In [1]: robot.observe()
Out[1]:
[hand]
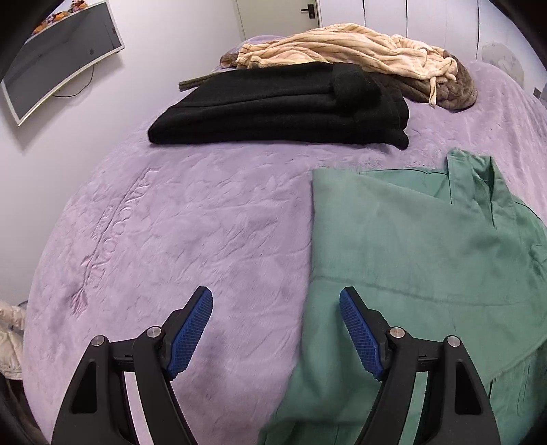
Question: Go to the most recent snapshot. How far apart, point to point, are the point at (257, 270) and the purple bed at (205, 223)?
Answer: 0.078 m.

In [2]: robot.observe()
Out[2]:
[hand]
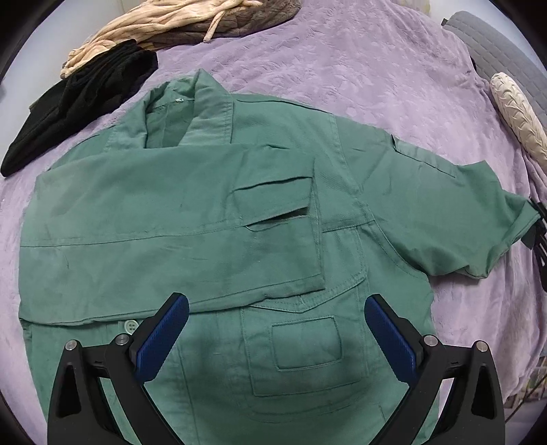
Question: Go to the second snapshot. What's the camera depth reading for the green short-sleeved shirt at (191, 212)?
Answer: 0.182 m.

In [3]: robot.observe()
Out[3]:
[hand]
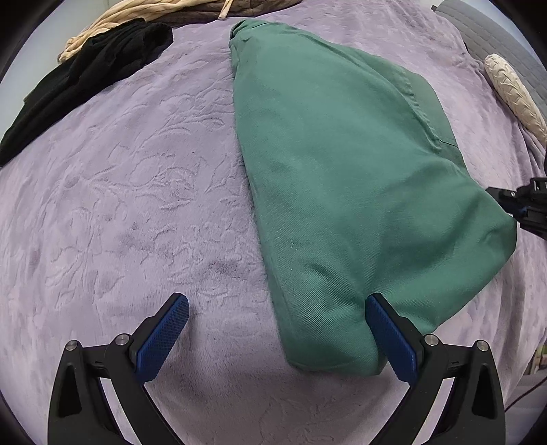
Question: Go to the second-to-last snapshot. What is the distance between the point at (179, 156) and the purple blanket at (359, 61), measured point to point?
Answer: 0.419 m.

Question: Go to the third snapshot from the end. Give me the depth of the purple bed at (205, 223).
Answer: 0.211 m.

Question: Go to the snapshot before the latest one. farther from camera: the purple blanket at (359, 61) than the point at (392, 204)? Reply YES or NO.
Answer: YES.

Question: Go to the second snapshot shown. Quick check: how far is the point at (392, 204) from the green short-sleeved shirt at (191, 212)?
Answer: 0.200 m.

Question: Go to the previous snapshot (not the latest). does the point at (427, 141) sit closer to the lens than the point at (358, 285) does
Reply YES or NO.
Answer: NO.

